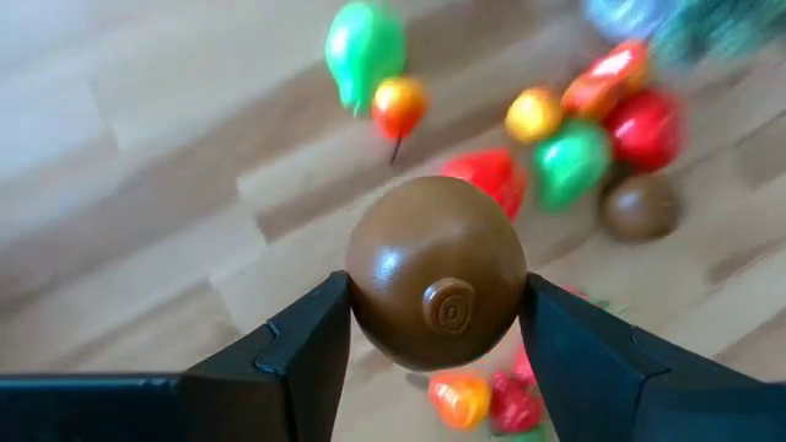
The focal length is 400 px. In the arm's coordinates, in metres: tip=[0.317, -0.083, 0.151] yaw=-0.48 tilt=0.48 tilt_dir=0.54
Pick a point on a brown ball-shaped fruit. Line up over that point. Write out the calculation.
Brown ball-shaped fruit: pixel (435, 273)
Where the gripper would land: (432, 294)
Offset right in the image ≈ -0.006 m
Offset up in the image ≈ 0.008 m
Image right, in the arm's axes = (cos(yaw), sin(yaw)) = (cos(-0.48), sin(-0.48)) = (0.887, -0.462)
Image up, in the arm's axes = (-sin(yaw), cos(yaw)) = (0.462, 0.887)
Move = offset right × image right + offset up × image up = -0.006 × (0.887, -0.462) + 0.008 × (0.462, 0.887) = (-0.002, 0.010) m
Target = tip + move = (0.317, -0.083) + (-0.002, 0.010) = (0.315, -0.073) m
Distance to move = √((-0.002)² + 0.010²) = 0.010 m
Lined up before moving (within 0.02 m)? 0.010 < 0.02, so yes
